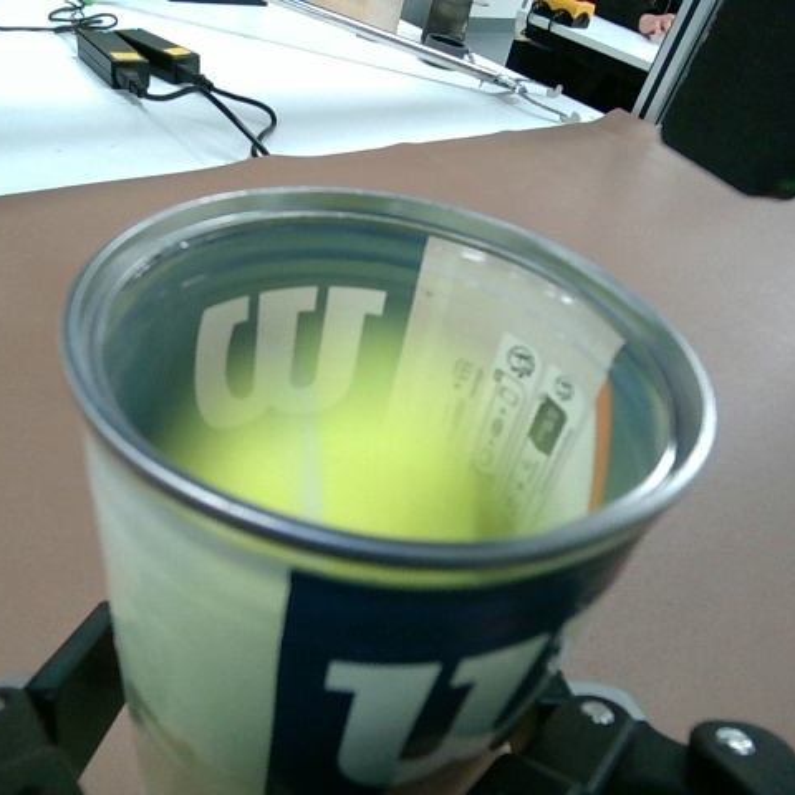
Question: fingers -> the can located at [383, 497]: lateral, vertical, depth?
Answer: 1.8 cm to the right, 3.9 cm up, 0.1 cm forward.

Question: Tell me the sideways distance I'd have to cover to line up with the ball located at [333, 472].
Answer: 0.5 cm to the right.

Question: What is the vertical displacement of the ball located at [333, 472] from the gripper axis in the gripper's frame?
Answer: 4.5 cm up.

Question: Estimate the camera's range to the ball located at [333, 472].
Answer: Roughly 16.1 cm.

